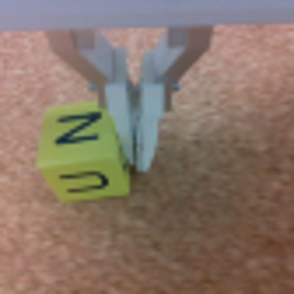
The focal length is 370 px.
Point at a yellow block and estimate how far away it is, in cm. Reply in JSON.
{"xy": [82, 155], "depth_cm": 14.3}
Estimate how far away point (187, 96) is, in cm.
20.7
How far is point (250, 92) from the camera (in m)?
0.20
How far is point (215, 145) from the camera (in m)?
0.19
